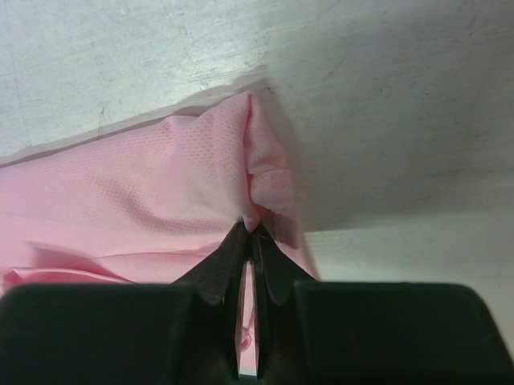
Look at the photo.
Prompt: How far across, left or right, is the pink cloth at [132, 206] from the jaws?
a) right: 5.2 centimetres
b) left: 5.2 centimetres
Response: b

